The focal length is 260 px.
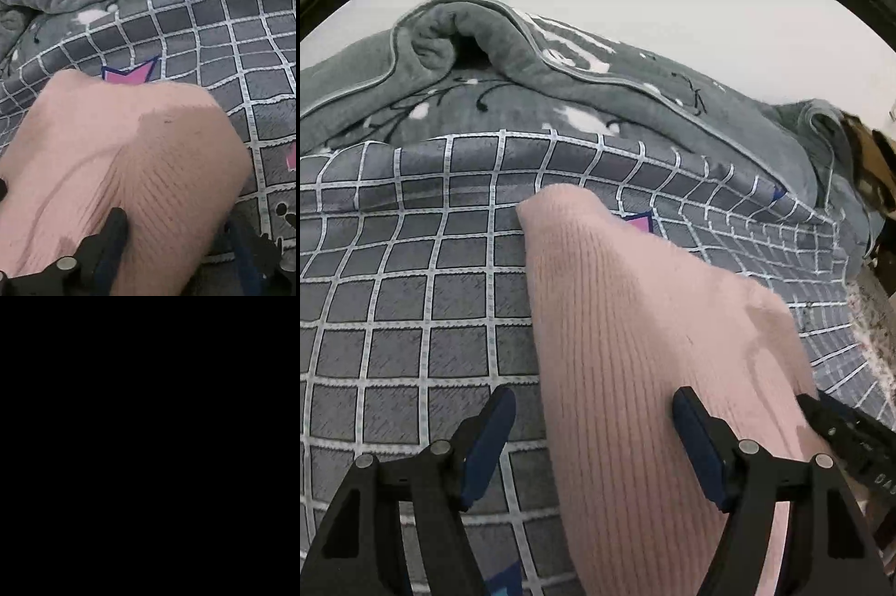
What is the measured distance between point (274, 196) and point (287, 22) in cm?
22.8

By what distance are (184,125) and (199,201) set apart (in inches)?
1.72

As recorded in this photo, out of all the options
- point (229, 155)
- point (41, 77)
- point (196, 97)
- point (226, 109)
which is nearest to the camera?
point (229, 155)

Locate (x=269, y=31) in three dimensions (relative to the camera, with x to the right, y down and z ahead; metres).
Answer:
(0.136, -0.136, 0.250)

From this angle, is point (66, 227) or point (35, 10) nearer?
point (66, 227)

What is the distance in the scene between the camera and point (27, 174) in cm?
17.5

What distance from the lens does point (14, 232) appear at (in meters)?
0.14

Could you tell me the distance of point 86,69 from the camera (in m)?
0.34

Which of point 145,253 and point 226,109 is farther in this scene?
point 226,109

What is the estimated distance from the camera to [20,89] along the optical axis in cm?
36.2

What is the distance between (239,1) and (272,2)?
0.04 m

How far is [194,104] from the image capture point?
0.15 m

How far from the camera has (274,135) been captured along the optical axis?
16.5 cm

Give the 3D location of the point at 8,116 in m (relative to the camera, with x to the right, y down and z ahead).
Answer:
(-0.248, -0.055, 0.402)

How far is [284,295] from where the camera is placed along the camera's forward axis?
0.06 metres

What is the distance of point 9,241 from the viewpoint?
137 millimetres

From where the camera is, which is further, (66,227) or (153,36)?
(153,36)

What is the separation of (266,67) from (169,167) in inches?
5.99

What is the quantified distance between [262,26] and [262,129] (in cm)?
16.4

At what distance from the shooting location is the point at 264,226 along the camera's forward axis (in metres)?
0.12

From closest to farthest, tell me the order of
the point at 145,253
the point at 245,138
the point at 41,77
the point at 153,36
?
the point at 145,253 < the point at 245,138 < the point at 153,36 < the point at 41,77

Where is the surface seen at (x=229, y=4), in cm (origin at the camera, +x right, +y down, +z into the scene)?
(9.0, -16.9, 25.4)

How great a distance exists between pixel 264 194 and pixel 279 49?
0.17m
